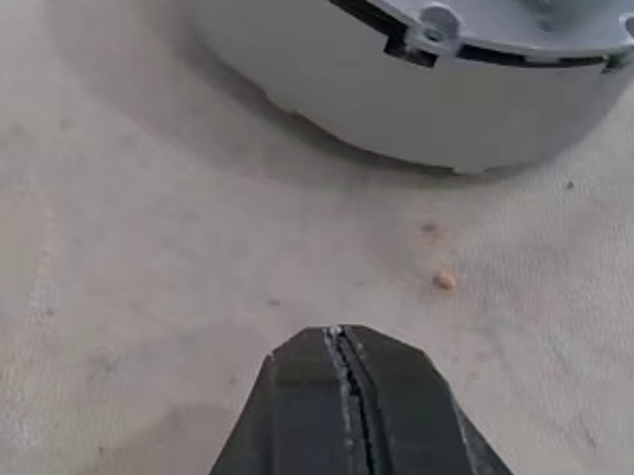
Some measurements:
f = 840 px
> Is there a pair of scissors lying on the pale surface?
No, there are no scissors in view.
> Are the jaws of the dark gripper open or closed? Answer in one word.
Closed
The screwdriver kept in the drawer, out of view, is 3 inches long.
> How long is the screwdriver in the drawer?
The screwdriver in the drawer is 3 inches long.
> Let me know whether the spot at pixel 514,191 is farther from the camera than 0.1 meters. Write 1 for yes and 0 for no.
1
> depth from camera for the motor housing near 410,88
0.127 meters
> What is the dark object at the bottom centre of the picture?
It is the robot's gripper.
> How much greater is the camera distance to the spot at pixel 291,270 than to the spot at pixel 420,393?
0.054 meters
